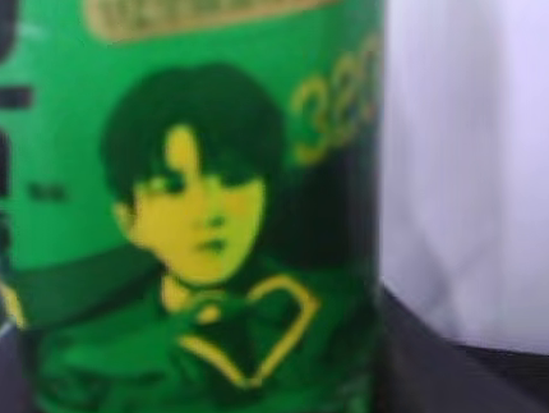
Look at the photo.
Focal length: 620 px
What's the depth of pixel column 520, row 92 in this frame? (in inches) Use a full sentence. In camera coordinates, pixel column 520, row 92 has a depth of 6.2 in.
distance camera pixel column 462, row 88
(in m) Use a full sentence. Pixel column 462, row 88 lies at roughly 0.161 m from the camera.
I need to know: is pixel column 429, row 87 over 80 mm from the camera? yep
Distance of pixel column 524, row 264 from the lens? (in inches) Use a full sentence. In camera coordinates, pixel column 524, row 264 has a depth of 7.1 in.
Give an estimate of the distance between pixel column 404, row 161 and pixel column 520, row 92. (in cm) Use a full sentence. The direct distance between pixel column 404, row 161 and pixel column 520, row 92 works out to 3.4 cm.
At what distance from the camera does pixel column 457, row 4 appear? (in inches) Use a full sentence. The estimated depth of pixel column 457, row 4 from the camera is 6.0 in.
